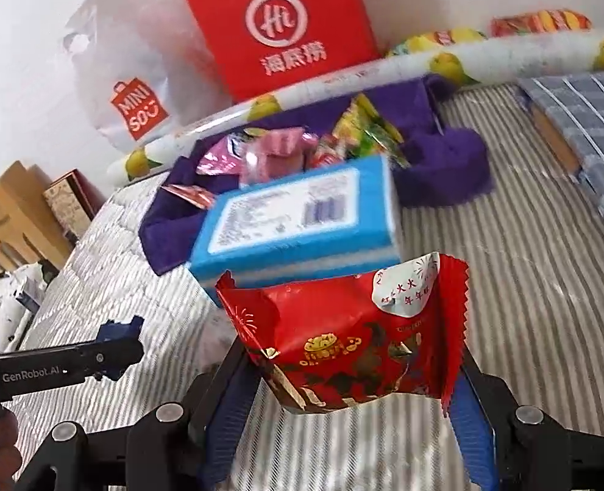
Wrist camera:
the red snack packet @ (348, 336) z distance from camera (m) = 0.09
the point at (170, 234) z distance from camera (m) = 0.37
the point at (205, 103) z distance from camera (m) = 0.56
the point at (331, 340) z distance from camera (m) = 0.09
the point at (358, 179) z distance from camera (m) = 0.27
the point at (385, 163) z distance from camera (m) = 0.27
